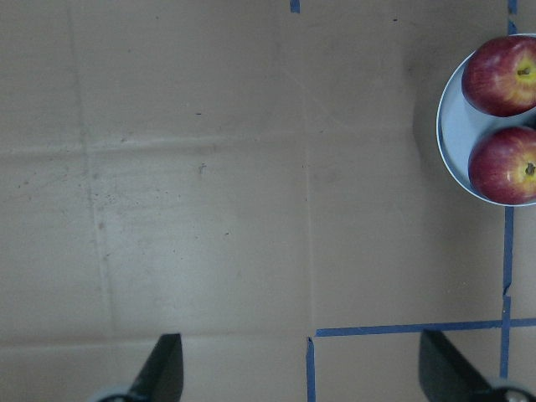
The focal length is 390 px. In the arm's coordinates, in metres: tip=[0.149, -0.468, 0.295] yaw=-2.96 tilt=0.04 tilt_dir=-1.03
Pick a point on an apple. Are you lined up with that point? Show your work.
Apple: at (499, 73)
Spot straight below the gripper: (285, 234)
Offset right in the image ≈ 0.202 m
Offset up in the image ≈ 0.160 m
Image right, in the arm's axes = (cos(yaw), sin(yaw)) = (cos(-2.96), sin(-2.96)) = (-0.984, -0.181)
Image up, in the arm's axes = (-sin(yaw), cos(yaw)) = (0.181, -0.984)
Move = offset right · image right + offset up · image up = 0.202 · (-0.984, -0.181) + 0.160 · (0.181, -0.984) = (-0.170, -0.194) m
Goal = tip + move = (0.149, -0.468) + (-0.170, -0.194) = (-0.021, -0.662) m
Length of the move = √((-0.170)² + (-0.194)²) = 0.258 m
Lined up (within 0.02 m)? 0.258 ≥ 0.02, so no
